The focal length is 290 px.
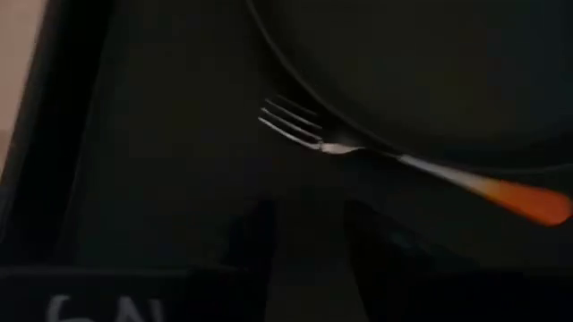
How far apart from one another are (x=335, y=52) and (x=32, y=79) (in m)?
0.161

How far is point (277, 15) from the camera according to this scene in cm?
16.0

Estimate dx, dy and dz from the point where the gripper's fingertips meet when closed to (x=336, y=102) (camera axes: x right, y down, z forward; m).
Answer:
(0.014, -0.051, 0.039)

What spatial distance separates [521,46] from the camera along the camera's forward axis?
16.3 centimetres

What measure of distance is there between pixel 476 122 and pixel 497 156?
20 millimetres

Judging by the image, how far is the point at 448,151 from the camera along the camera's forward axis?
14.7 centimetres

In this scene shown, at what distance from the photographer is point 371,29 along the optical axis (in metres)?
0.165

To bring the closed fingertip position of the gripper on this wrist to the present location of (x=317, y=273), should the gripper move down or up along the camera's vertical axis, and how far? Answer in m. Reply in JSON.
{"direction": "down", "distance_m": 0.043}

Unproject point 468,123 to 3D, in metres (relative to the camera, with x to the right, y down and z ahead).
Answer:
(0.096, -0.021, 0.154)

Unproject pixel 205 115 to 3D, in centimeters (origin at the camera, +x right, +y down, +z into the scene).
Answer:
(-4.8, -2.8, 16.8)

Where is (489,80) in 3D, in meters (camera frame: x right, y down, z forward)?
(0.111, -0.046, 0.159)

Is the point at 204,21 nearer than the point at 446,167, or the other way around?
the point at 446,167

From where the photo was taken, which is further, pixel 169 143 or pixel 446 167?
pixel 169 143

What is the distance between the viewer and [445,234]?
6.41 inches

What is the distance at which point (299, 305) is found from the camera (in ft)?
0.530

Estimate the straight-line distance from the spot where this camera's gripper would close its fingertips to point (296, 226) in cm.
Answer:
5.8

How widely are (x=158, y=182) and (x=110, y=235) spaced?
4.0cm

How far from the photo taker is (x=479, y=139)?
0.152 m

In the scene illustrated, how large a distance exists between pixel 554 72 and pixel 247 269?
200 millimetres

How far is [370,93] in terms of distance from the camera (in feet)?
0.519

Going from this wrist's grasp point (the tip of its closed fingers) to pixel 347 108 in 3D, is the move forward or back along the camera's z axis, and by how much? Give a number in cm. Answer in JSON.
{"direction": "forward", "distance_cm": 4.0}

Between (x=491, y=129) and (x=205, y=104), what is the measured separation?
6.22 inches

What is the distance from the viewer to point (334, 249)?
0.539 ft

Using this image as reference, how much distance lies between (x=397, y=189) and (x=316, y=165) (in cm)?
4.8
